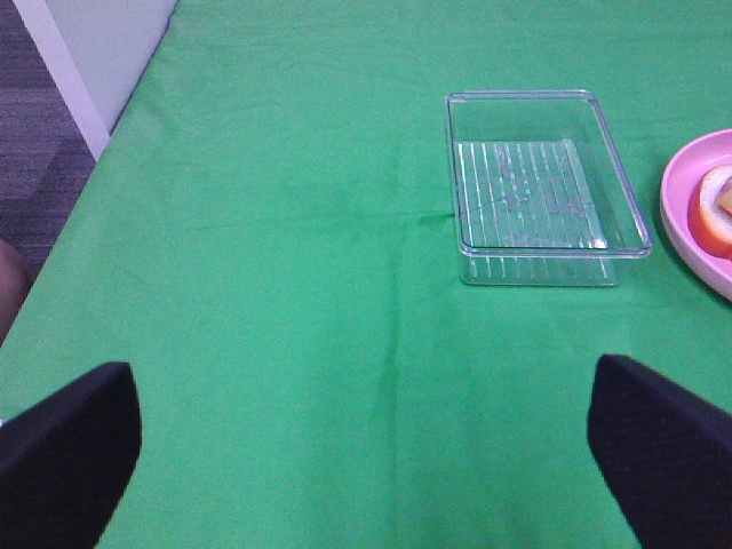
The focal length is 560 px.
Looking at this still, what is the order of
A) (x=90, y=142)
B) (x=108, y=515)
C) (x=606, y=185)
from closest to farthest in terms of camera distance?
1. (x=108, y=515)
2. (x=606, y=185)
3. (x=90, y=142)

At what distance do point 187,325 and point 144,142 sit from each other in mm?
226

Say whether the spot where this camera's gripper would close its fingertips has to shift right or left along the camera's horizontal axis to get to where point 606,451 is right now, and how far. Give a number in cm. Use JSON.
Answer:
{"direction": "right", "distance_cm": 4.9}

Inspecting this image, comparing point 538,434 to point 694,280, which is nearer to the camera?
point 538,434

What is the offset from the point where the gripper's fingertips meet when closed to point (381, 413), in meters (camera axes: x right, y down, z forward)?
(0.012, 0.077, 0.254)

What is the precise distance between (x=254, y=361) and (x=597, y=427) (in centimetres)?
31.3

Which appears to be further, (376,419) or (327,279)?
(327,279)

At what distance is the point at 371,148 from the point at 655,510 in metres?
0.47

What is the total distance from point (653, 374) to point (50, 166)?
1.61 m

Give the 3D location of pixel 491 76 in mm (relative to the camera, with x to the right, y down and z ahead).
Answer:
(138, -188, 616)

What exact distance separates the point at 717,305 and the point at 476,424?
0.21 m

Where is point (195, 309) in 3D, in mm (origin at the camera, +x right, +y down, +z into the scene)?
(-129, 46, 431)

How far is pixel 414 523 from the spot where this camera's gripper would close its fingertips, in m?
0.25

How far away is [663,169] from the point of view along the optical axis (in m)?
0.52

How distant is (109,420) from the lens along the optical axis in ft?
0.35

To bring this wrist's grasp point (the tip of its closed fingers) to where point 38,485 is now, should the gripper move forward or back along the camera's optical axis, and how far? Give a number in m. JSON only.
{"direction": "back", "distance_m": 0.035}

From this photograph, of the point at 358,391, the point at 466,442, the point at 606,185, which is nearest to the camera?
the point at 466,442

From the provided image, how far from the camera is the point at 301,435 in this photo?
0.37 metres

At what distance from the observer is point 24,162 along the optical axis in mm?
1463

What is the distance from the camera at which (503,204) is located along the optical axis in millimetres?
493

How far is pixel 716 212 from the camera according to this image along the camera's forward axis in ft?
1.48

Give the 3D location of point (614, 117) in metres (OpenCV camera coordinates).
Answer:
(0.249, -0.131, 0.565)

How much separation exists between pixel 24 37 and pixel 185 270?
6.049 feet

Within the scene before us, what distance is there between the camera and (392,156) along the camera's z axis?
0.54 m

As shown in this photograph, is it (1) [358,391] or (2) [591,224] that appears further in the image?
(2) [591,224]

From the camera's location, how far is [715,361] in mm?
393

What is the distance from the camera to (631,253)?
1.305 feet
